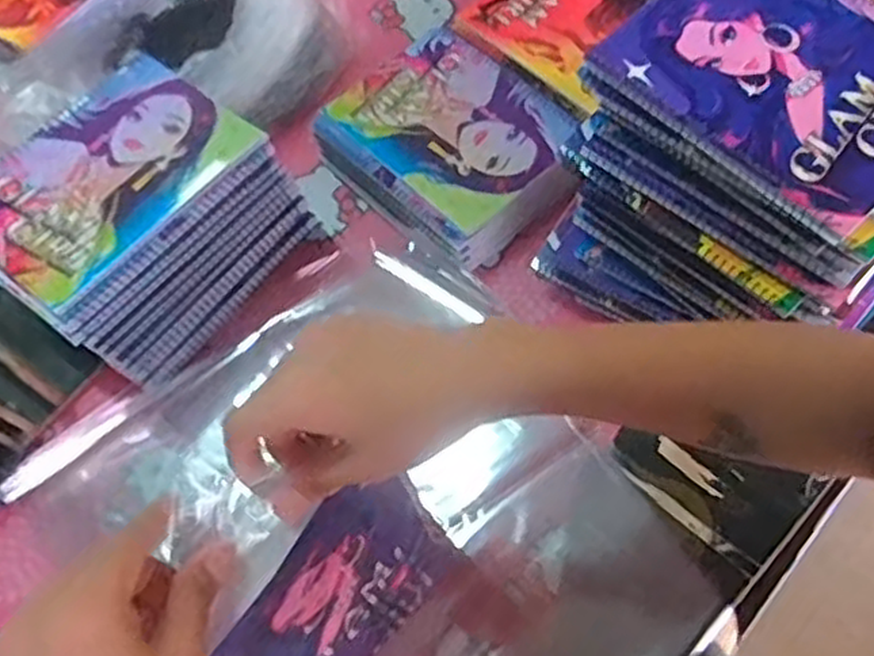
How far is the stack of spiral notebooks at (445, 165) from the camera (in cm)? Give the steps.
Edge pixels: (360, 81), (544, 215)
Real span: about 20.2 cm
Span in the image = sqrt((544 - 360)^2 + (215 - 81)^2) = 228 px
Focal length: about 830 px
Distance from the camera = focal length * real span / span in the image = 830 * 20.2 / 228 = 73.5 cm
